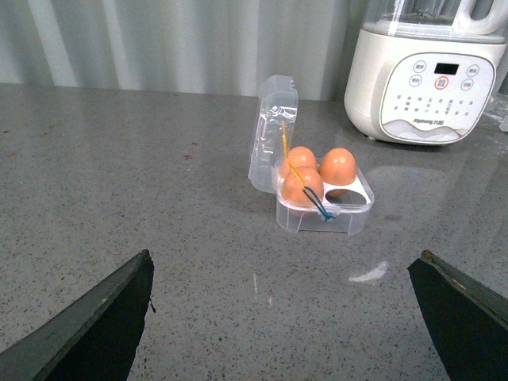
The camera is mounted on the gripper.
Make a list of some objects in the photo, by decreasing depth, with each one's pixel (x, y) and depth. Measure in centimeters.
1. clear plastic bag: [496, 108], 66.1 cm
2. white blender: [422, 71], 45.1 cm
3. brown egg: [299, 155], 34.6 cm
4. brown egg: [337, 167], 34.1 cm
5. brown egg: [292, 190], 31.4 cm
6. clear plastic egg carton: [350, 211], 31.2 cm

